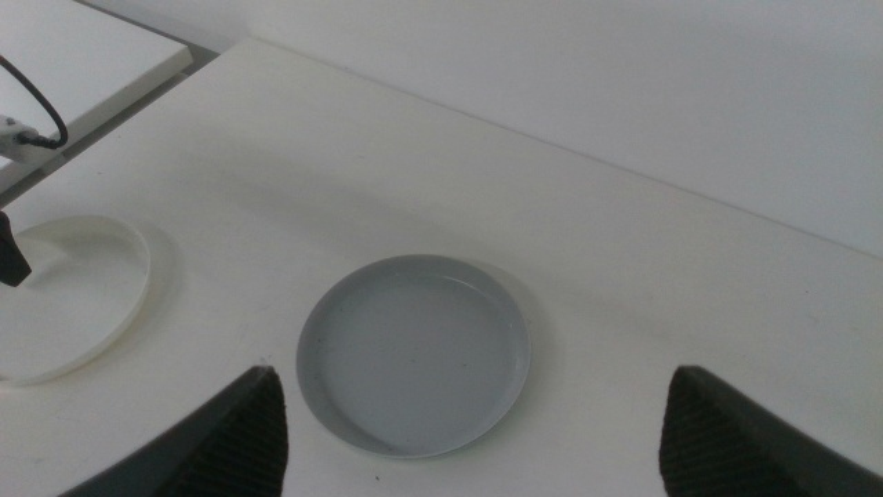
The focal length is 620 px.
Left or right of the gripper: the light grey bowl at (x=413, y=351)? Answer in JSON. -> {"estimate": "left"}
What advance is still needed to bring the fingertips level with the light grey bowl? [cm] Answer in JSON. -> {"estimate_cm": 35.5}
